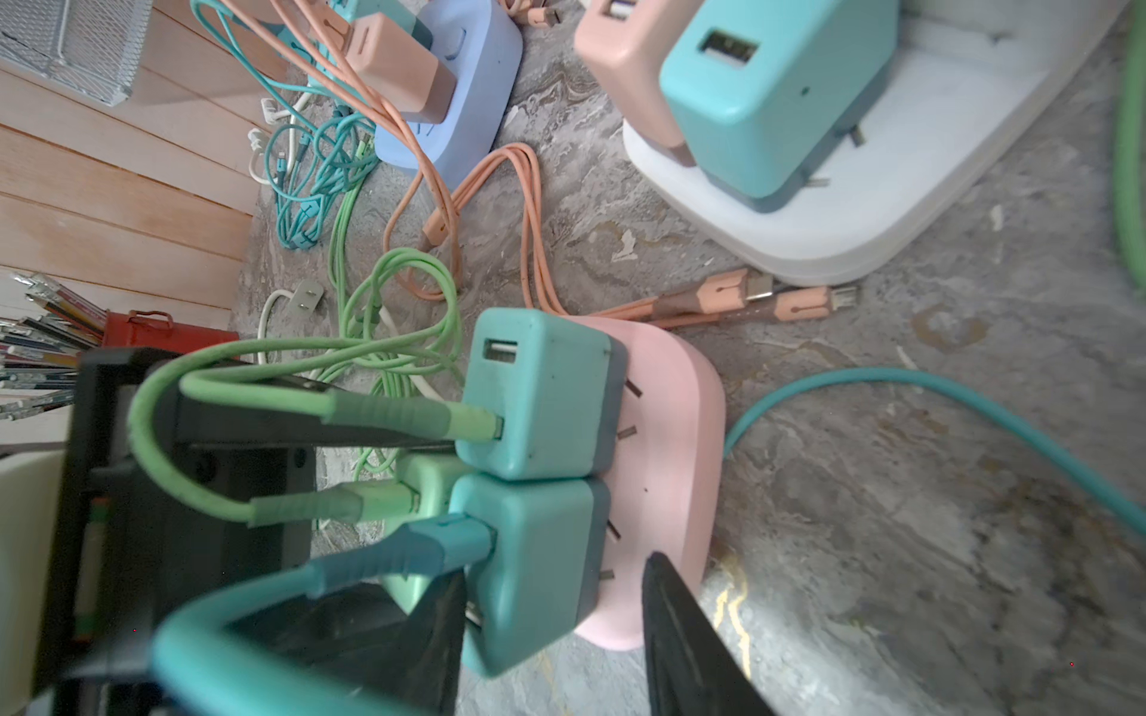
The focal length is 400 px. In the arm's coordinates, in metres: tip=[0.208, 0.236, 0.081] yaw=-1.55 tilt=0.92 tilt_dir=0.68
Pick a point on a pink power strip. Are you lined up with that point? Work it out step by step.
Pink power strip: at (662, 481)
Where the gripper would land if it went straight down: (553, 573)
Offset right in the image: about 0.016 m
Offset up in the image: about 0.019 m
Image right, in the arm's axes = (cos(yaw), sin(yaw)) = (cos(-1.55), sin(-1.55)) = (0.021, -1.000)
Image up, in the arm's axes = (-sin(yaw), cos(yaw)) = (1.000, 0.021)
Move = offset right * image right + offset up * image up = 0.016 * (0.021, -1.000) + 0.019 * (1.000, 0.021) = (0.019, -0.016) m
Goal = tip + move = (0.208, 0.236) + (0.019, -0.016) = (0.227, 0.220) m
Distance to move = sqrt(0.019^2 + (-0.016)^2) = 0.025 m
Lined up (within 0.02 m)? 0.025 >= 0.02, so no
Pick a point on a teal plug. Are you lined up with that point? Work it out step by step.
Teal plug: at (547, 366)
Where the gripper would land if it went straight down: (553, 573)
Offset right in the image: about 0.005 m
Offset up in the image: about 0.047 m
Image right, in the arm's axes = (cos(yaw), sin(yaw)) = (cos(-1.55), sin(-1.55)) = (0.021, -1.000)
Image up, in the arm's axes = (-sin(yaw), cos(yaw)) = (1.000, 0.021)
Move = offset right * image right + offset up * image up = 0.005 * (0.021, -1.000) + 0.047 * (1.000, 0.021) = (0.047, -0.004) m
Goal = tip + move = (0.208, 0.236) + (0.047, -0.004) = (0.255, 0.232) m
Distance to move = sqrt(0.047^2 + (-0.004)^2) = 0.047 m
Lined up (within 0.02 m)? 0.047 >= 0.02, so no
